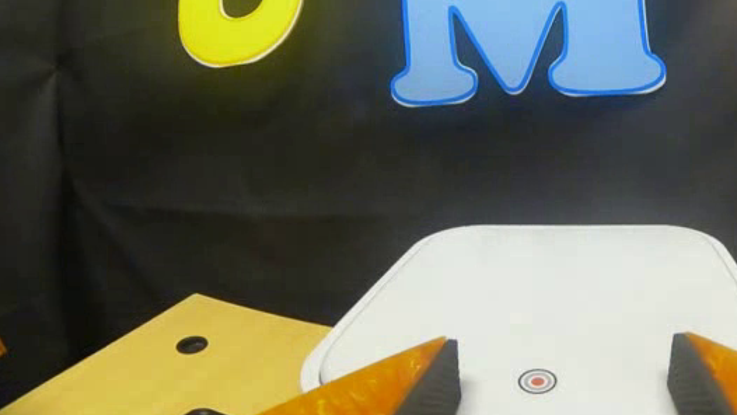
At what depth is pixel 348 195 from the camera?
0.626 meters

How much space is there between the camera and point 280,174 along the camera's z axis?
65.6cm

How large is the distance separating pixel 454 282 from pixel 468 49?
37.0cm

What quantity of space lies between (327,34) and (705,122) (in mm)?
503

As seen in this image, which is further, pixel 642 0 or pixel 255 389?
pixel 255 389

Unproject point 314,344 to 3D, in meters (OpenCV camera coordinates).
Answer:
(-0.096, 0.223, 0.639)

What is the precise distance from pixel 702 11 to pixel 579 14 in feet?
0.499

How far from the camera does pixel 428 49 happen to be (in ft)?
1.683

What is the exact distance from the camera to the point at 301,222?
66.9 centimetres

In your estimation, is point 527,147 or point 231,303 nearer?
point 527,147

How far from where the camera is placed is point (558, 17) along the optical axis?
43.5 cm

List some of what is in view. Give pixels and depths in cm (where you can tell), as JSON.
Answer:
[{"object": "black cloth wall", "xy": [521, 173], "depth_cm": 51.7}, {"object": "pale wooden desktop", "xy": [129, 390]}]

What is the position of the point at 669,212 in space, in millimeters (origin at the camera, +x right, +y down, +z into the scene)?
(359, 15, 454)

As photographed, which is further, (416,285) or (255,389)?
(255,389)

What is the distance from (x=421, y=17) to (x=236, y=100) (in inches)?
12.33

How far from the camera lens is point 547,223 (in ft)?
1.728

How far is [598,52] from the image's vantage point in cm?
42.8

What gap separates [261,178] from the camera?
673 millimetres
